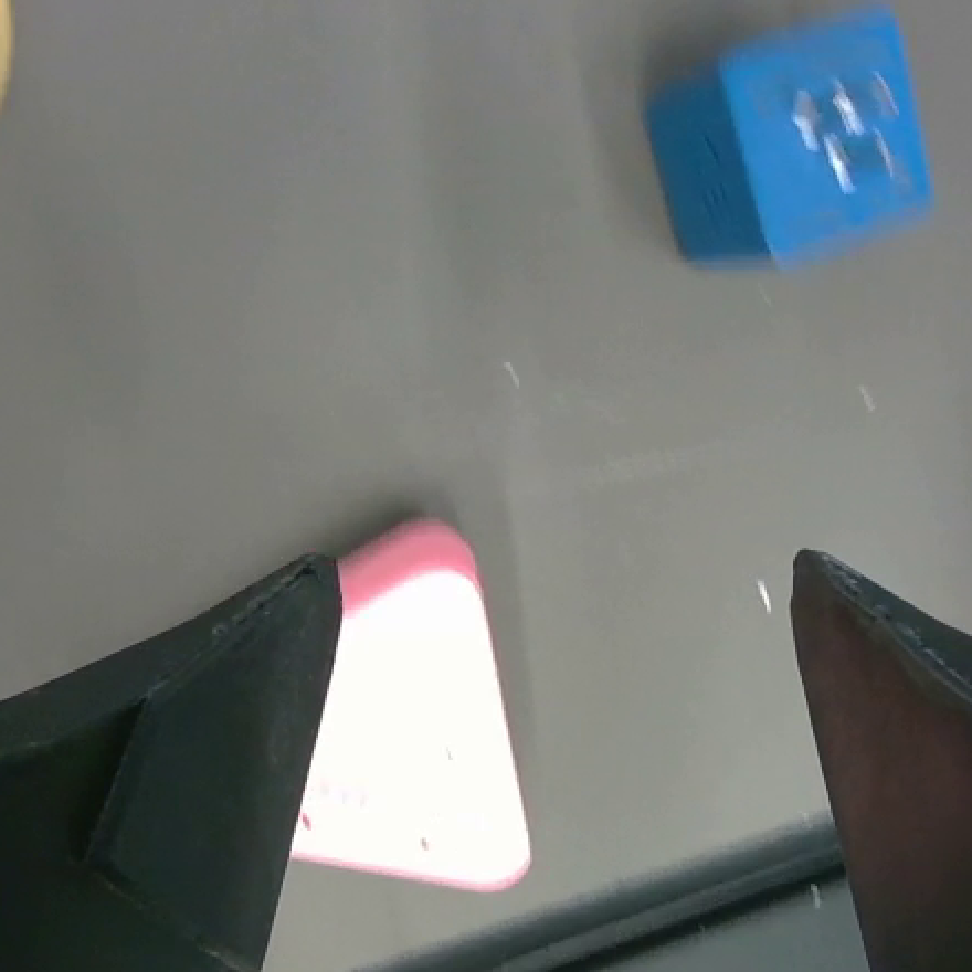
Which way would a fan aimed from the pink triangle at (x=409, y=736) at the plug at (x=794, y=140) push the air, right or left as seen by the camera? Answer: right
Suppose a tracker confused the two and placed the plug at (x=794, y=140) at the pink triangle at (x=409, y=736)'s location. In the image, is its error toward the left or right? Answer: left
